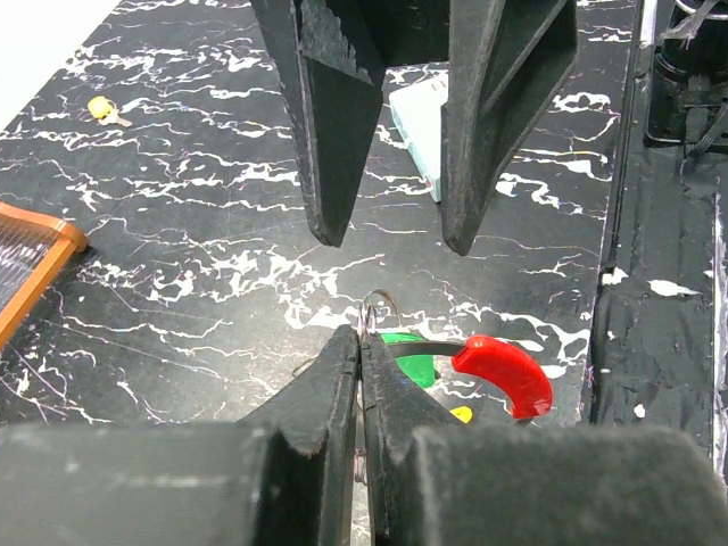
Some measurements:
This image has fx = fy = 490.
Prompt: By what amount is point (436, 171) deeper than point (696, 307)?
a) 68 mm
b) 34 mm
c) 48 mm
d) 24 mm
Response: a

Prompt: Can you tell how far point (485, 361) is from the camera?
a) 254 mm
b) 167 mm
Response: b

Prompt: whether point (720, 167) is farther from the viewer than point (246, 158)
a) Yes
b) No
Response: b

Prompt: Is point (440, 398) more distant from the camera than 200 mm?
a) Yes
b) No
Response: a

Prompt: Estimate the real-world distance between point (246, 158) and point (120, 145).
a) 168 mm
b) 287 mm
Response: a

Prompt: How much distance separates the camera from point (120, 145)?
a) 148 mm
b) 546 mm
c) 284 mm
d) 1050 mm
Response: b

